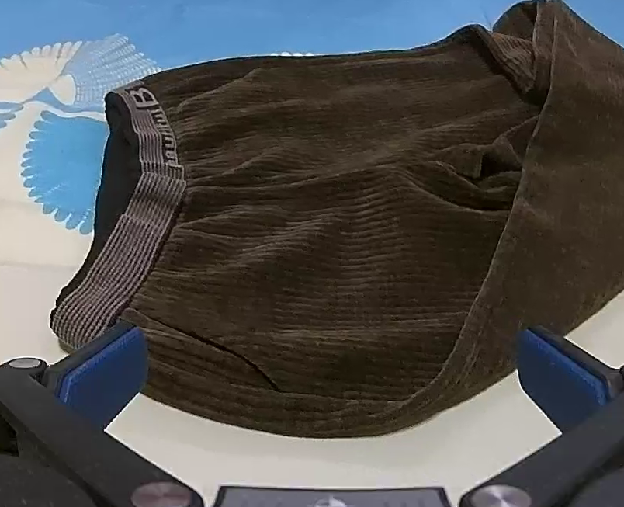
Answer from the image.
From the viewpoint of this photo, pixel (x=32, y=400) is 0.08 metres away.
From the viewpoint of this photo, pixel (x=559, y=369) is 0.12 metres away.
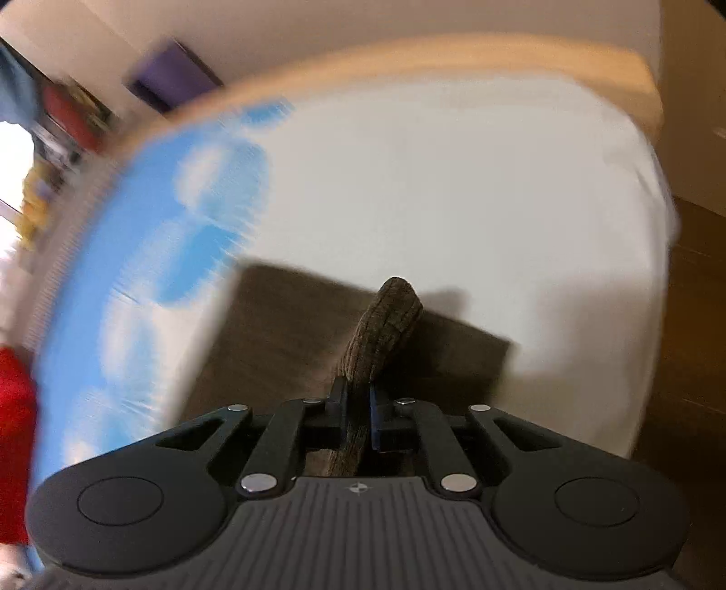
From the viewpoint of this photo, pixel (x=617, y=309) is 0.16 metres away.
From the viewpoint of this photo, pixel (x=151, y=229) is 0.52 metres away.
